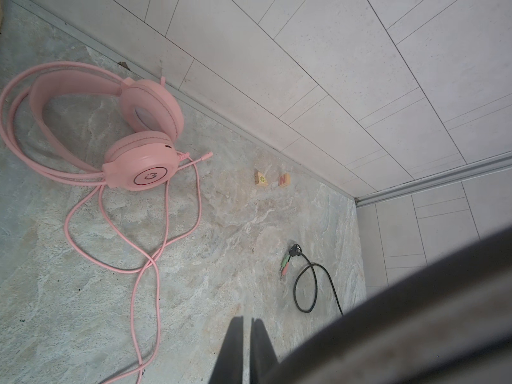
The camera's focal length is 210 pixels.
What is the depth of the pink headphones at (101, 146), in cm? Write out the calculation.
Actual size ≈ 16.9 cm
Opposite edges: (94, 185), (114, 74)
Size in pixels = √((114 - 94)² + (185 - 74)²) = 113 px
Distance = focal length × actual size / size in pixels = 210 × 16.9 / 113 = 31.4 cm
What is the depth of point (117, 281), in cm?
32.1
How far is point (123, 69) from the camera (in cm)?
40.7
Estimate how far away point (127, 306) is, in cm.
32.1
